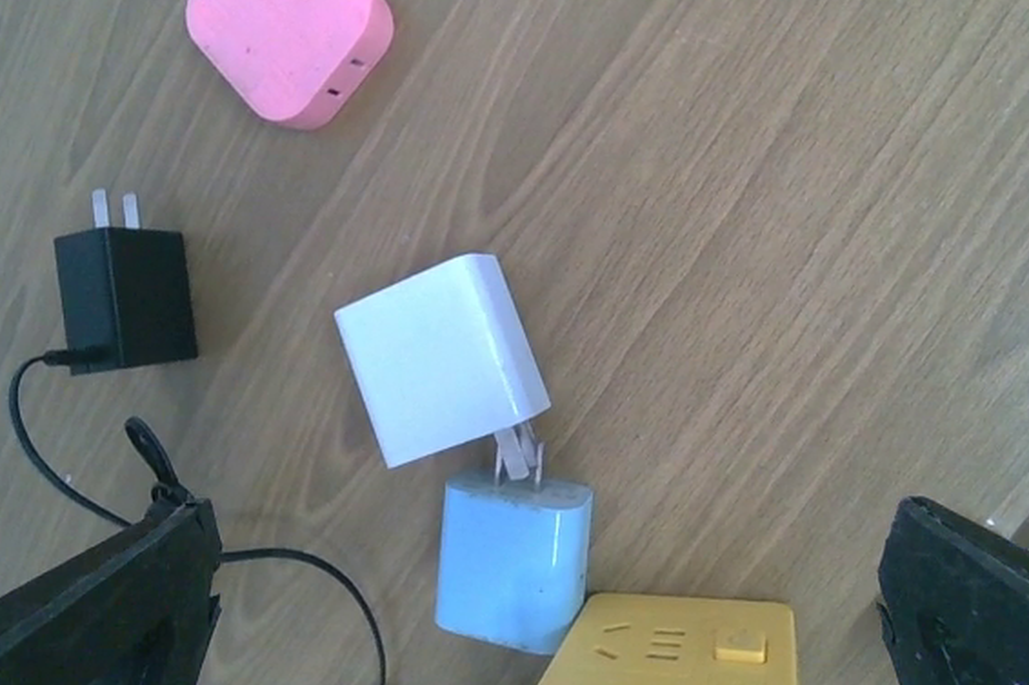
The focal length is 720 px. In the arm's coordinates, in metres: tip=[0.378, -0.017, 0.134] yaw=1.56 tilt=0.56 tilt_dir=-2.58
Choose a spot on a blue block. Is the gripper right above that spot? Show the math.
Blue block: pixel (513, 558)
Spot straight below the gripper: (677, 413)
Error right in the image ~ -0.042 m
Error up in the image ~ -0.038 m
Image right, in the arm's axes = (cos(yaw), sin(yaw)) = (cos(1.56), sin(1.56)) = (0.011, 1.000)
Image up, in the arm's axes = (-sin(yaw), cos(yaw)) = (-1.000, 0.011)
Move = error right * image right + error up * image up = -0.042 * (0.011, 1.000) + (-0.038) * (-1.000, 0.011) = (0.038, -0.042) m
Target = tip + move = (0.378, -0.017) + (0.038, -0.042) = (0.416, -0.059) m
Distance to move = sqrt(0.038**2 + (-0.042)**2) = 0.057 m
Lined up (within 0.02 m)? 0.057 >= 0.02, so no
